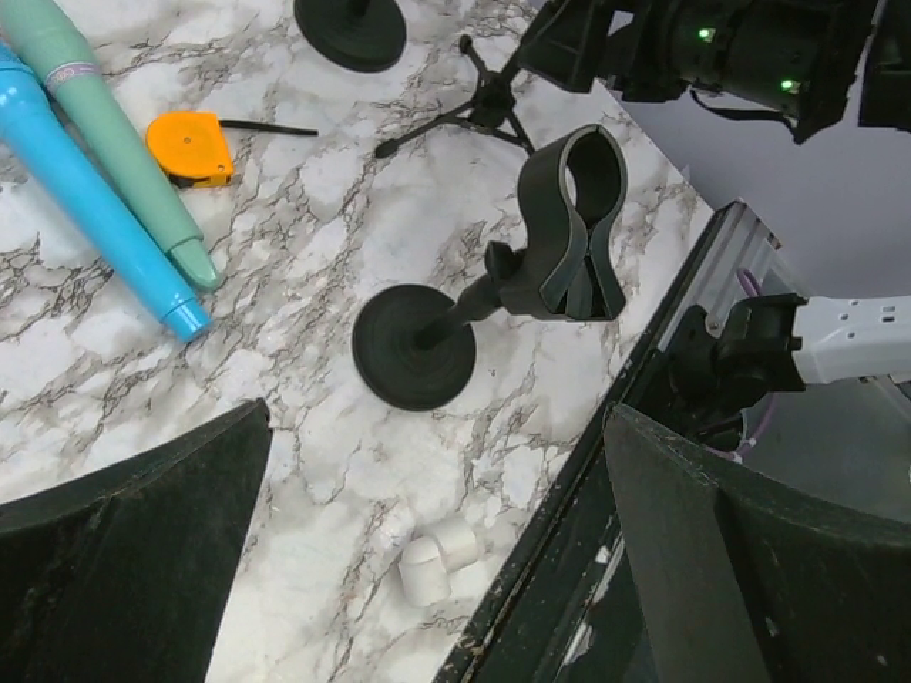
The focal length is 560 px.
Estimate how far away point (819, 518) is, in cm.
7.4
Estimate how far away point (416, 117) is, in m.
0.549
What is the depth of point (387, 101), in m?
0.539
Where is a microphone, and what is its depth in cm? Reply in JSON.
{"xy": [33, 131], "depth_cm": 35.8}
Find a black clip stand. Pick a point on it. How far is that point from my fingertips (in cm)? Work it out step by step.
Where the fingertips would meet: pixel (435, 418), depth: about 14.9 cm
Black clip stand: pixel (359, 34), depth: about 52.7 cm
Forward = object depth - fingertip depth = 52.7 - 14.9 = 37.8 cm
Right of the fingertips: about -8.9 cm
Down from the fingertips: about -31.7 cm
Distance = sqrt(forward^2 + right^2 + down^2) = sqrt(37.8^2 + (-8.9)^2 + (-31.7)^2) = 50.1 cm
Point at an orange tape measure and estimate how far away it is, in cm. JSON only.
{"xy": [188, 145], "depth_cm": 41.8}
